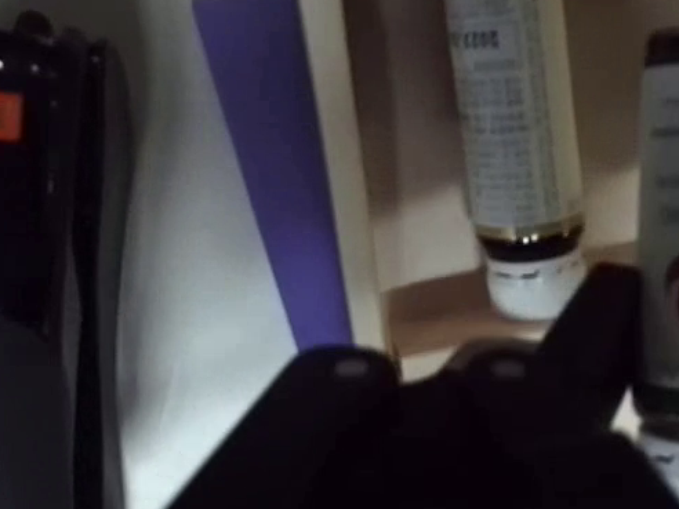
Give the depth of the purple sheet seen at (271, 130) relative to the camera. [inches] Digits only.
8.9
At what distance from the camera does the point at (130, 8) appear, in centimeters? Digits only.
21.7
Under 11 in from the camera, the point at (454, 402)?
Yes.
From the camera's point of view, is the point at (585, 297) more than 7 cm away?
Yes.
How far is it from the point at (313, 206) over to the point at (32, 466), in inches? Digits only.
3.3
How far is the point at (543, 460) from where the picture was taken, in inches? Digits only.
4.0
